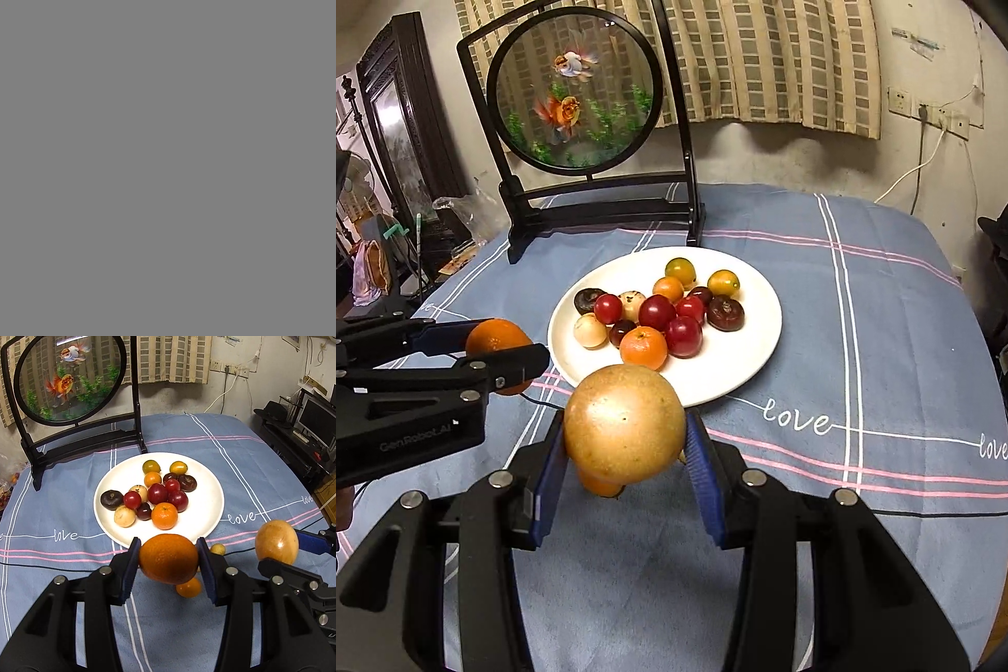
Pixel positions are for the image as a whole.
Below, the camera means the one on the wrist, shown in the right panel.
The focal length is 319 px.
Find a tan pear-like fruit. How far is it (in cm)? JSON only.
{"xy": [623, 422], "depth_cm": 10.0}
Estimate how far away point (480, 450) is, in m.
0.296
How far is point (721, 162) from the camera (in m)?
0.964
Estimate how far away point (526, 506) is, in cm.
6.9
